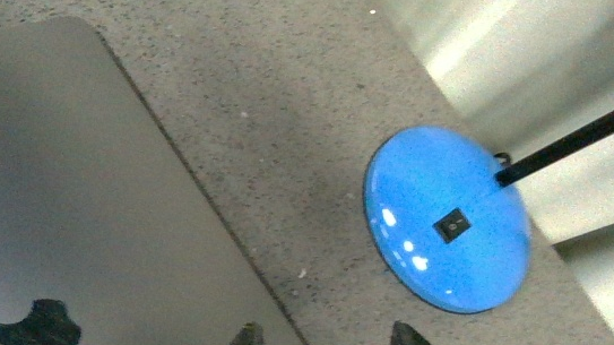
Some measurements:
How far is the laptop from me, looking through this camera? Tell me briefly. Roughly 8.6 in.
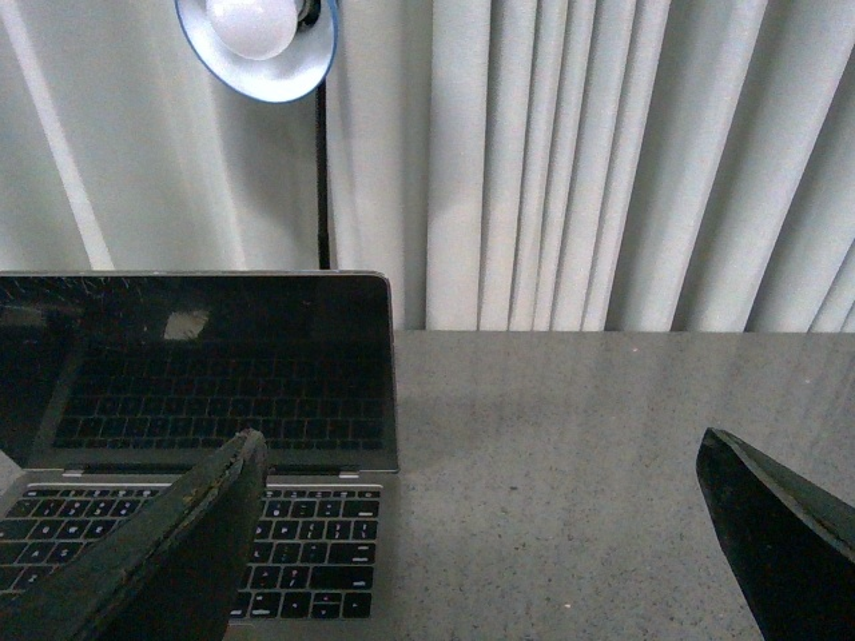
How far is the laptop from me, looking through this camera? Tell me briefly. Roughly 15.1 in.
